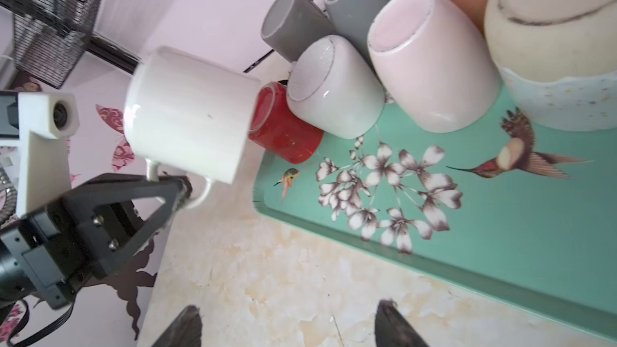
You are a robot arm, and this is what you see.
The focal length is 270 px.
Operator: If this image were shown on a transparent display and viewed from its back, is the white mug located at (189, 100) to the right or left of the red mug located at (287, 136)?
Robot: Right.
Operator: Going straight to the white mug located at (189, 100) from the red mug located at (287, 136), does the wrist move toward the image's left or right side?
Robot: Left.
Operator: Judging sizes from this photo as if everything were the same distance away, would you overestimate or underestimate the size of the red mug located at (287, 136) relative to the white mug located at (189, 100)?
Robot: Underestimate.
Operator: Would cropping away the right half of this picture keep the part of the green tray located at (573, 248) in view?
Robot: No.
